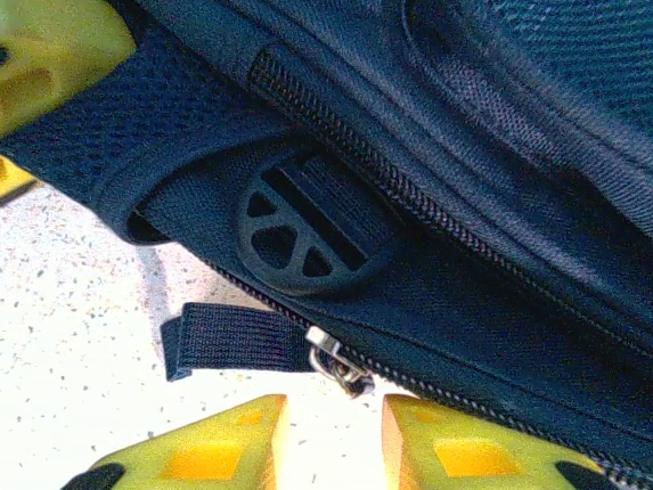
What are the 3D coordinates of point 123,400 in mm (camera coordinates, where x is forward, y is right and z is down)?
(195, -90, 69)

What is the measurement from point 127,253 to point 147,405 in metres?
0.07

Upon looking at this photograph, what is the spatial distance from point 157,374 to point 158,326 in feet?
0.07

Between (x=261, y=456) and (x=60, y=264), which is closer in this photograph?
(x=261, y=456)

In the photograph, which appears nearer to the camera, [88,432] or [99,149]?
[99,149]

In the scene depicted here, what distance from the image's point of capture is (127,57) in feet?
0.30

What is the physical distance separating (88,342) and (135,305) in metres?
0.03

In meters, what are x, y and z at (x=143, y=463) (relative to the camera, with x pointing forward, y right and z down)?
(0.064, -0.027, 0.032)

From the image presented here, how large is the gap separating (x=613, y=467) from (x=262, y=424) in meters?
0.06

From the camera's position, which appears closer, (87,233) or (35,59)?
(35,59)

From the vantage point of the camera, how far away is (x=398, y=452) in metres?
0.08

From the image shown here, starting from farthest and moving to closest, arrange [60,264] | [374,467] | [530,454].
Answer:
[60,264], [374,467], [530,454]

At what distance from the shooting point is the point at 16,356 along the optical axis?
20.9 centimetres

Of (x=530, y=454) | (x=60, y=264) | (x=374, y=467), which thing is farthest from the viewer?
(x=60, y=264)

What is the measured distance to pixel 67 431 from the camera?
19.7 cm

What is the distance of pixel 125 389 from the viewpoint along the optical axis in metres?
0.20

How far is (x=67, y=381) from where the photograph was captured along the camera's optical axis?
0.662ft

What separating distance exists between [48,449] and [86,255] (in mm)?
88

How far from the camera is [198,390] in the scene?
0.623 feet

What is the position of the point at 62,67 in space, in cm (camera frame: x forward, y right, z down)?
(8.0, -4.7, -3.2)

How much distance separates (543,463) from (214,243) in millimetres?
64

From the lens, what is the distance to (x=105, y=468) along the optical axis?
62 mm

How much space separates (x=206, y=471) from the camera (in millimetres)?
72
